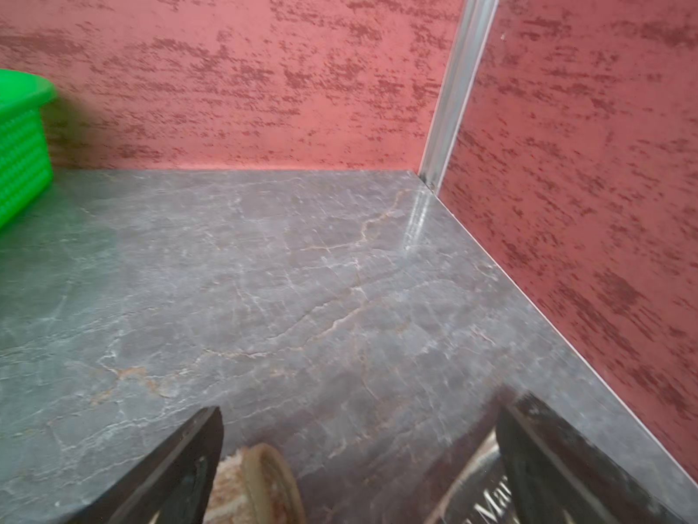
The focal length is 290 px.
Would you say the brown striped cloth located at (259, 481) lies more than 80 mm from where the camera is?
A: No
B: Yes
B
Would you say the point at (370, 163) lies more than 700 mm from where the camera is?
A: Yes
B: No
B
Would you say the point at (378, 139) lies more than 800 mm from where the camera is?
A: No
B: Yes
A
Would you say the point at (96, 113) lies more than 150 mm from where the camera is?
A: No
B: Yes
B
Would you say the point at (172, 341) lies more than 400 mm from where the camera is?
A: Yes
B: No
B
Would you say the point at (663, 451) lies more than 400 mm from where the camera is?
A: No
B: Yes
A
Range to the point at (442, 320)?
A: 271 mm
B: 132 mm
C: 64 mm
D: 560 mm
A
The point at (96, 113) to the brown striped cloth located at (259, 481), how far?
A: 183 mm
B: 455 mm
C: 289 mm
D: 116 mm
B
